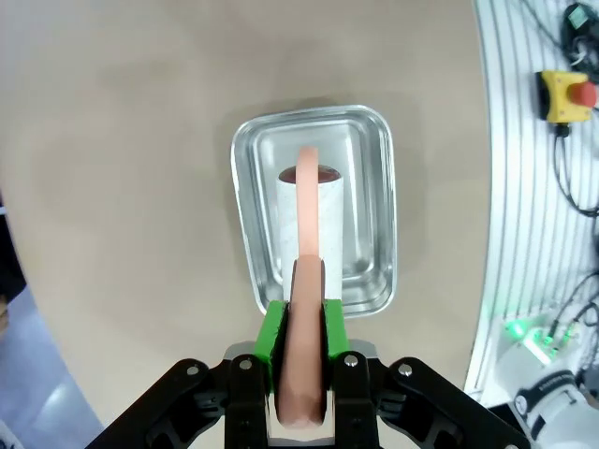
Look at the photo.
camera-to-point (252, 423) distance (m) ... 0.081
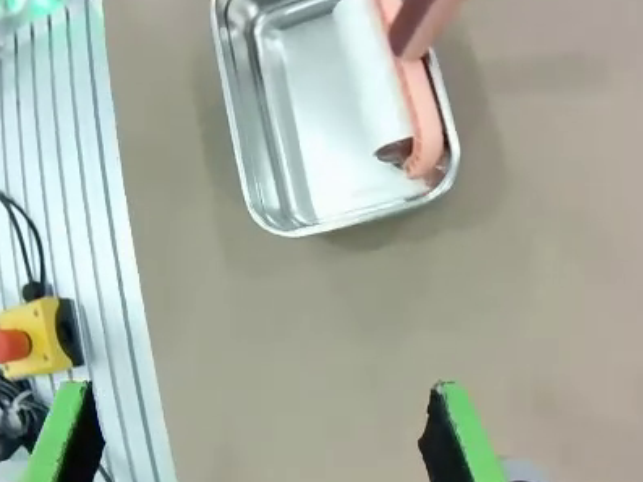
camera-to-point (574, 288) distance (m) ... 0.339
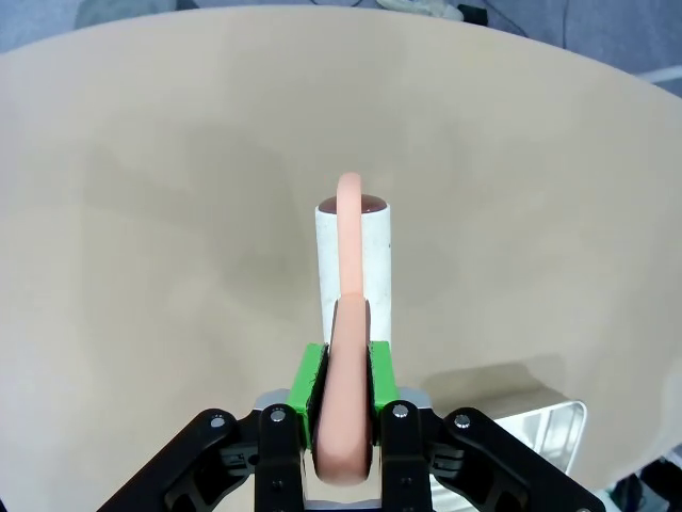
camera-to-point (174, 289) distance (m) ... 0.291
